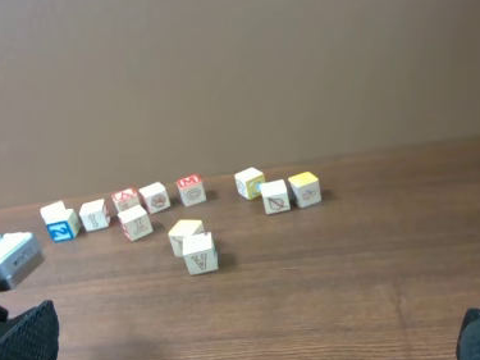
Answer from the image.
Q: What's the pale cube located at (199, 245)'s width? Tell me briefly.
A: Around 3.4cm, I'd say.
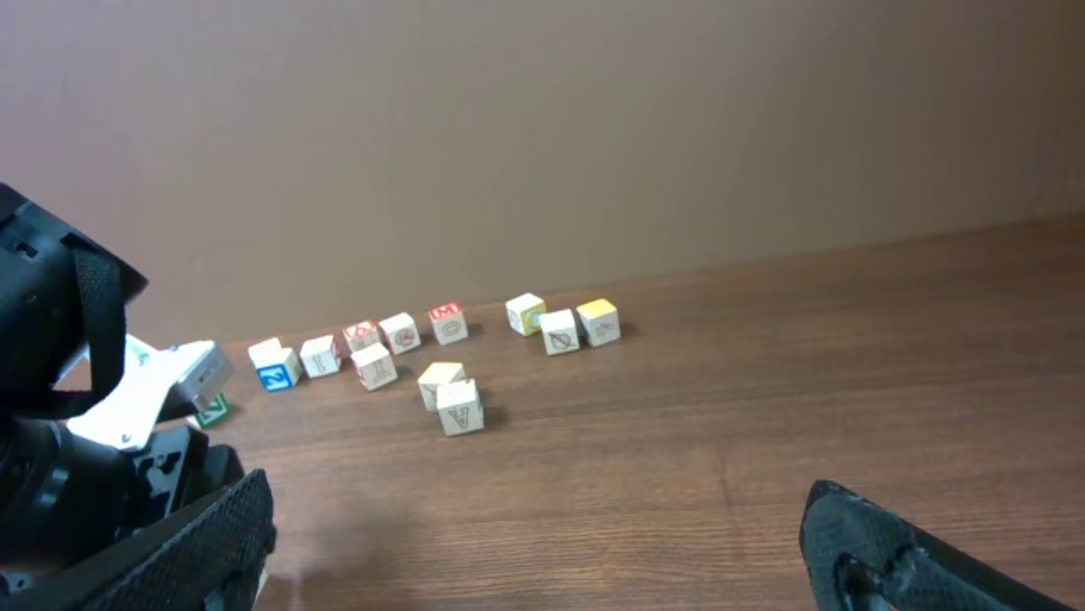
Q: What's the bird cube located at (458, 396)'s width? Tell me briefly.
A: Around 3.4cm, I'd say.
